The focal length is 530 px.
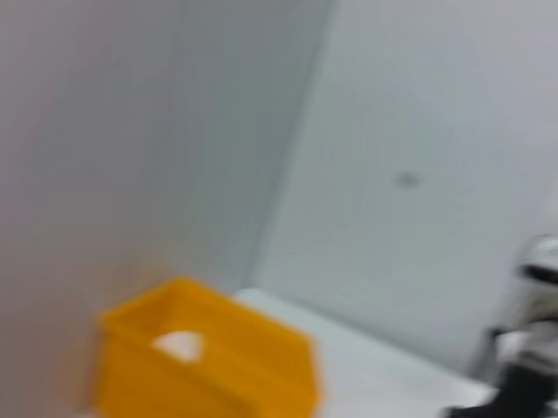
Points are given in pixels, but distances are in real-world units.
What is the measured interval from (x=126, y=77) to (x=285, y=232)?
0.52m

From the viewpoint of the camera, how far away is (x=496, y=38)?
0.74 m

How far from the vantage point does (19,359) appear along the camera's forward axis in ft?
1.44

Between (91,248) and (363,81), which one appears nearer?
(91,248)

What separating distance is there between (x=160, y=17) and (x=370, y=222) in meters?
0.52

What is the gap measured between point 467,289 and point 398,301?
108mm

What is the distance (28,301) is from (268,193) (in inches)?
19.25

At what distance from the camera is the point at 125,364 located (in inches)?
20.92

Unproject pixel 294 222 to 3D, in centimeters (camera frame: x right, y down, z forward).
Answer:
(3.6, 2.0, 89.3)

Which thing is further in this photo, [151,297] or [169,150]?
[151,297]

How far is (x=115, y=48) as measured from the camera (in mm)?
403

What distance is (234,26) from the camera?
55.5cm

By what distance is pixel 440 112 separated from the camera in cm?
78.9

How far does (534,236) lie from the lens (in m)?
0.79

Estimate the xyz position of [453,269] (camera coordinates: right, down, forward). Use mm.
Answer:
(282, 92, 834)

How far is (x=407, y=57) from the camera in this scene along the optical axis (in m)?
0.78

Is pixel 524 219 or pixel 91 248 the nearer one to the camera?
pixel 91 248

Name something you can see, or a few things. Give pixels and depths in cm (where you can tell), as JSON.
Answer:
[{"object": "trash can", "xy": [210, 366]}, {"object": "paper ball", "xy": [180, 346], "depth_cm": 60.5}]
